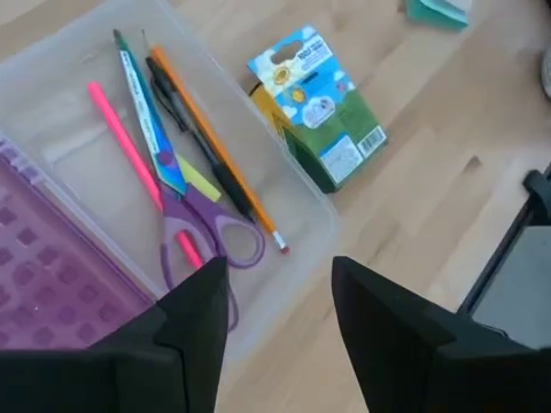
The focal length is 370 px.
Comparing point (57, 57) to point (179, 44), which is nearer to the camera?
point (57, 57)

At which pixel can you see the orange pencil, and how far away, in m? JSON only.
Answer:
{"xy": [222, 154], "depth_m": 0.266}

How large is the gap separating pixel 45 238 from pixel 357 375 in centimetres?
20.5

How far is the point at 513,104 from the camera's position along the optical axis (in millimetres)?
444

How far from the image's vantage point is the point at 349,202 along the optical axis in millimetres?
328

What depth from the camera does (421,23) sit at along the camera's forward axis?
0.388m

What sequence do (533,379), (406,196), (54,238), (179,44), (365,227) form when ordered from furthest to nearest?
1. (406,196)
2. (365,227)
3. (179,44)
4. (54,238)
5. (533,379)

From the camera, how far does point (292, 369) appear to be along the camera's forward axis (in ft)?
0.947

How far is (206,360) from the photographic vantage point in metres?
0.076

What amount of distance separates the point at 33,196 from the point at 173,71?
124 mm

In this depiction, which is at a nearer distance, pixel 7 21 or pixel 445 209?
pixel 7 21

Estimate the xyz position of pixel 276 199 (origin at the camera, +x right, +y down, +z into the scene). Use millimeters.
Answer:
(0, -6, 291)

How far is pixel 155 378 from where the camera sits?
0.048 meters

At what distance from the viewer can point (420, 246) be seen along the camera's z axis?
14.19 inches

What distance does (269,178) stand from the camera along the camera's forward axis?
0.289 m

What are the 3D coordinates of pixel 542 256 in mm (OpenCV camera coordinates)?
(1213, 228, 1771)

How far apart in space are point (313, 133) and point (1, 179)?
0.208 m

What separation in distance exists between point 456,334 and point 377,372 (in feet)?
0.076
